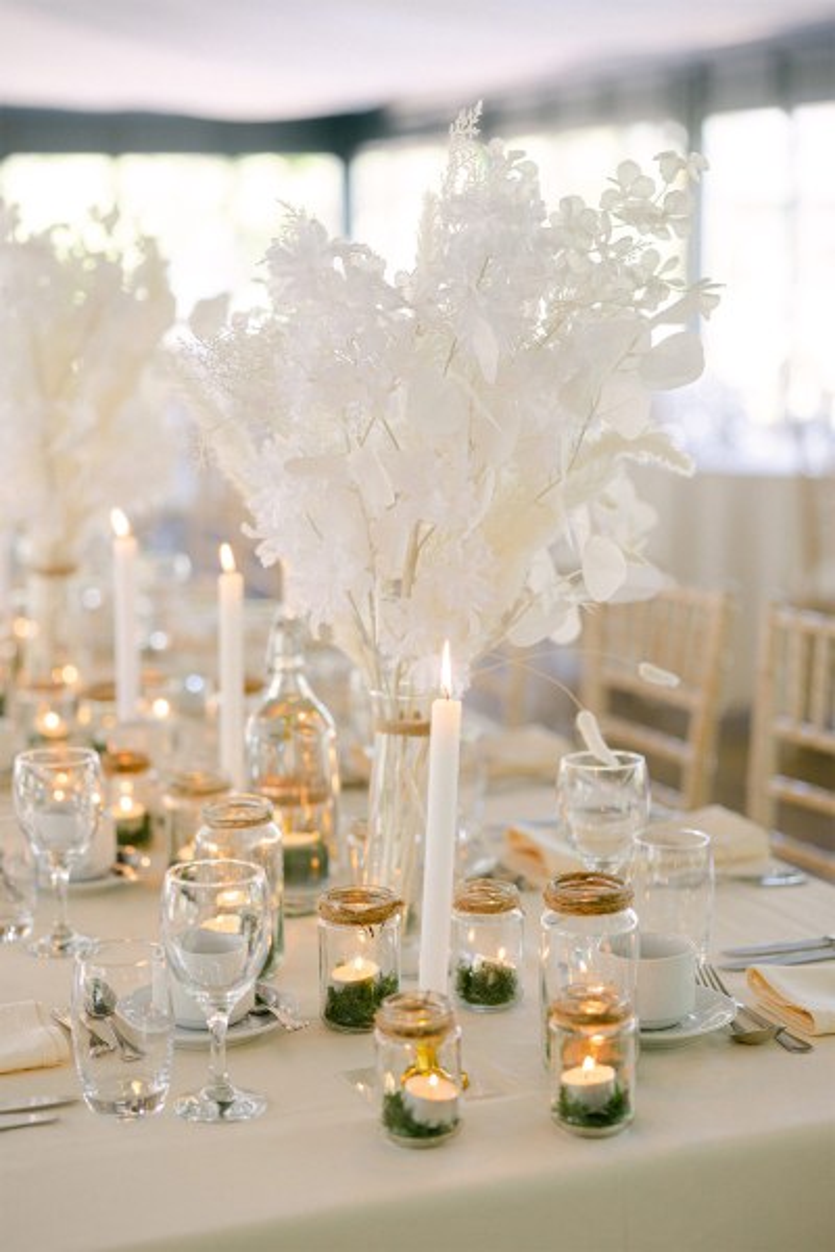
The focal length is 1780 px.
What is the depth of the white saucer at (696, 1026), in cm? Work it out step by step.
Edges: (650, 1046), (719, 992)
True span ≈ 7.7 cm
Span in pixels = √((719 - 650)² + (1046 - 992)²) = 88 px
Depth = focal length × true span / span in pixels = 1780 × 7.7 / 88 = 155.8 cm
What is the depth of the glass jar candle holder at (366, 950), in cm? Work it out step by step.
Edges: (360, 886), (360, 1032)
True span ≈ 13.1 cm
Span in pixels = 1032 - 886 = 146 px
Depth = focal length × true span / span in pixels = 1780 × 13.1 / 146 = 159.7 cm
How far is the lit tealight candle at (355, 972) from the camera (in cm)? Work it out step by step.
Edges: (330, 975), (379, 966)
True span ≈ 4.5 cm
Span in pixels = √((379 - 330)² + (975 - 966)²) = 50 px
Depth = focal length × true span / span in pixels = 1780 × 4.5 / 50 = 160.2 cm
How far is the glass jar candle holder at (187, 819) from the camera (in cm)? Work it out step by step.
Edges: (220, 775), (168, 864)
True span ≈ 11.8 cm
Span in pixels = √((220 - 168)² + (864 - 775)²) = 103 px
Depth = focal length × true span / span in pixels = 1780 × 11.8 / 103 = 203.9 cm
